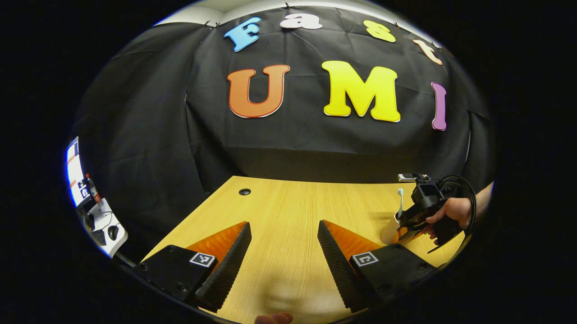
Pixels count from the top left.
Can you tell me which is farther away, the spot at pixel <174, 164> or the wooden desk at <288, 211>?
the spot at pixel <174, 164>
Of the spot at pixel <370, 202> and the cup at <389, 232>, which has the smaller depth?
the cup at <389, 232>
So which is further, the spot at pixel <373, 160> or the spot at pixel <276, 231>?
the spot at pixel <373, 160>
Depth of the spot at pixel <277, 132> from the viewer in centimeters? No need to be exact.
60cm
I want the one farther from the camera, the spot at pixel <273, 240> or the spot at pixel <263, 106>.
the spot at pixel <263, 106>
